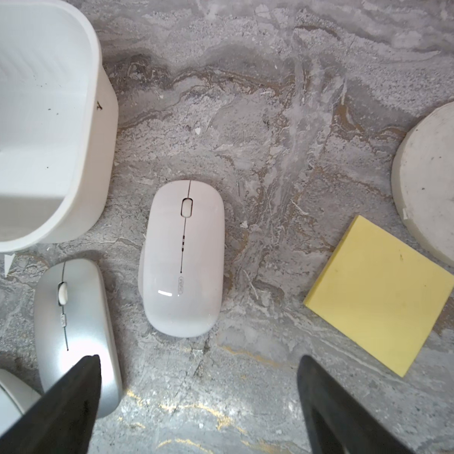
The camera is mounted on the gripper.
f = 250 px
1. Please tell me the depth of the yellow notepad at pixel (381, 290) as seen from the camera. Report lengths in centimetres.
Its depth is about 18.2cm.
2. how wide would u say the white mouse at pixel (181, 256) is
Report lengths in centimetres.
Around 6.0cm across.
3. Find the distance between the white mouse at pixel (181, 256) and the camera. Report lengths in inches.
It's about 7.0in away.
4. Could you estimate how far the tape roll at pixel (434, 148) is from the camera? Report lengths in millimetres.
It's about 191mm away.
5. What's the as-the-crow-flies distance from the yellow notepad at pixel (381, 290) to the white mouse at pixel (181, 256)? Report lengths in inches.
Somewhere around 5.7in.
